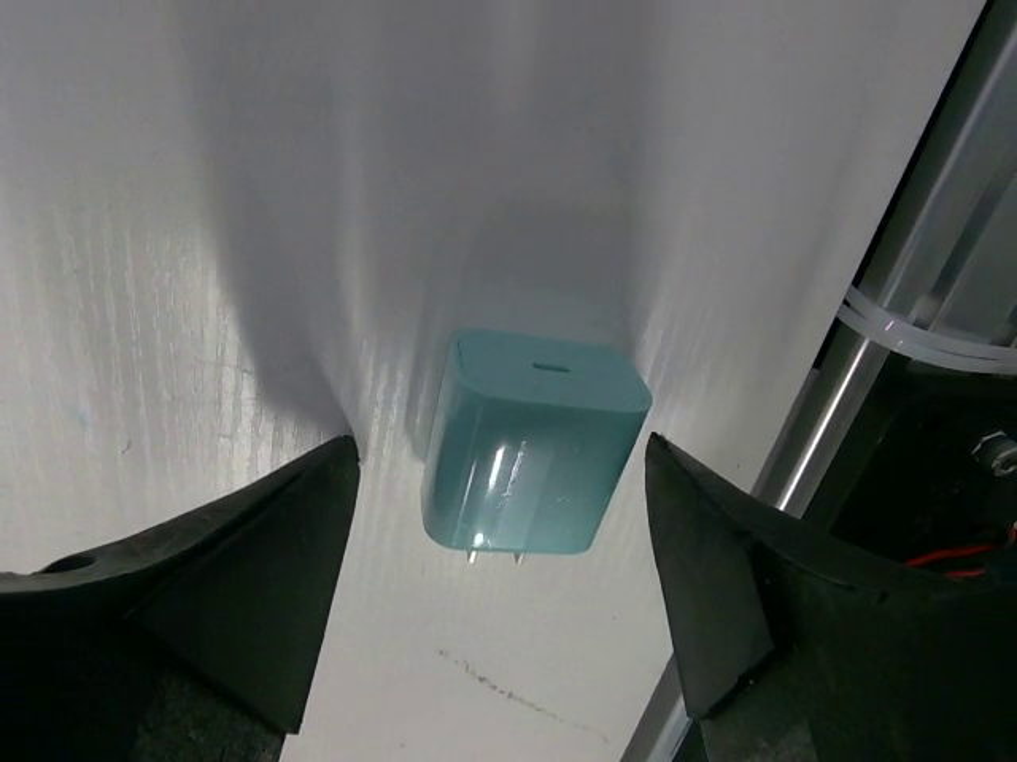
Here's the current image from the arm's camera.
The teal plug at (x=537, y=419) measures 4.1 centimetres across.
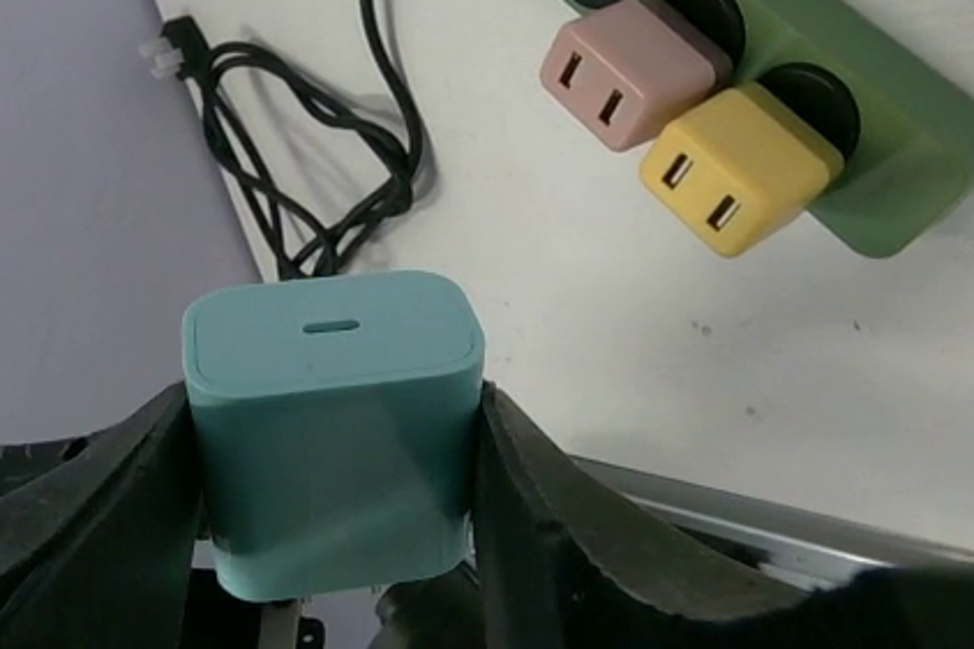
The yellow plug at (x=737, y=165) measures 4.1 centimetres across.
